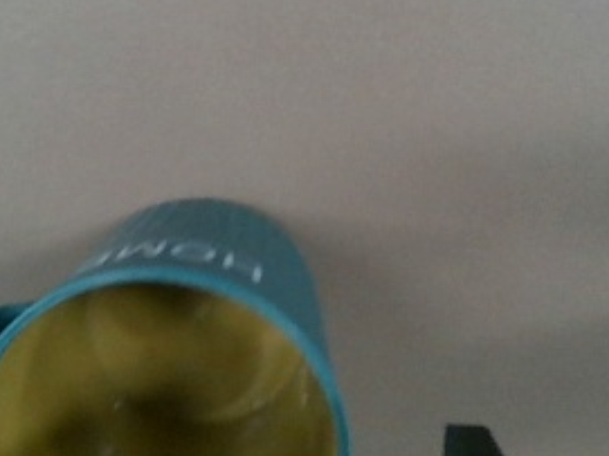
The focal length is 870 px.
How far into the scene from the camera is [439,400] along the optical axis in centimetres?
28.8

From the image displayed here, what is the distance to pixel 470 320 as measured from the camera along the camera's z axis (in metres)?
0.28

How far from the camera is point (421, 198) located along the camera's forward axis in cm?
27.4

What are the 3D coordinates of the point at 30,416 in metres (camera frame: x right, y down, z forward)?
(-0.071, 0.048, 0.227)

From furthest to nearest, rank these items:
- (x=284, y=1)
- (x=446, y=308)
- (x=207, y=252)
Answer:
1. (x=446, y=308)
2. (x=284, y=1)
3. (x=207, y=252)

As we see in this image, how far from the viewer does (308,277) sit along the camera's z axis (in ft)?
0.88

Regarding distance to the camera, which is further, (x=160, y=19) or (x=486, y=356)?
(x=486, y=356)

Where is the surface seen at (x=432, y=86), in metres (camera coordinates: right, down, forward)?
(0.039, -0.044, 0.266)

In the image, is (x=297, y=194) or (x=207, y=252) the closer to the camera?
(x=207, y=252)

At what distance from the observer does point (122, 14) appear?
0.26m

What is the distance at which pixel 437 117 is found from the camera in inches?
10.56

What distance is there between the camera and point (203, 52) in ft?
0.86

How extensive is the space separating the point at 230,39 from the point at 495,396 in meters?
0.14

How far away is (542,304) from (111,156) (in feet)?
0.47

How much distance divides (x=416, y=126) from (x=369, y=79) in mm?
21

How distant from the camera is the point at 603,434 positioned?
0.29 metres

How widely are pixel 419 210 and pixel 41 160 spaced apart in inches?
4.69

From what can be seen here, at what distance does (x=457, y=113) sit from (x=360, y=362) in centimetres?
8.5

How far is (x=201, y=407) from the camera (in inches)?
11.25

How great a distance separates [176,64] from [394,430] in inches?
5.36

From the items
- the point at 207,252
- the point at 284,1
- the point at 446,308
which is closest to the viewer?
the point at 207,252

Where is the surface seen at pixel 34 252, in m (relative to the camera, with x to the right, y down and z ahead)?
(-0.086, 0.008, 0.275)
